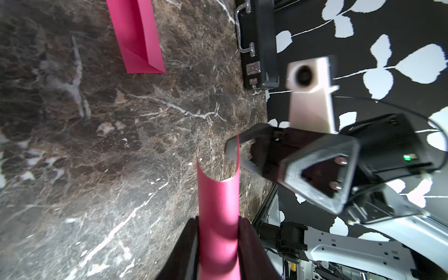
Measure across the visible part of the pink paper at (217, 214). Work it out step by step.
Real size ≈ 2.0 cm
Endpoints: (199, 214), (239, 214)
Size in pixels = 239 - 199 = 40 px
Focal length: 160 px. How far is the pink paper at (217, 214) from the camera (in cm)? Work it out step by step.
Depth = focal length · real size / size in pixels = 160 · 2.0 / 40 = 8.0 cm
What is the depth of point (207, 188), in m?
0.07
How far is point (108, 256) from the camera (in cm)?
16.2
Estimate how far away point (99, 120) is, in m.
0.16
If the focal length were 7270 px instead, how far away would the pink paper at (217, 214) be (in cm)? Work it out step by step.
Depth = focal length · real size / size in pixels = 7270 · 2.0 / 40 = 363.5 cm
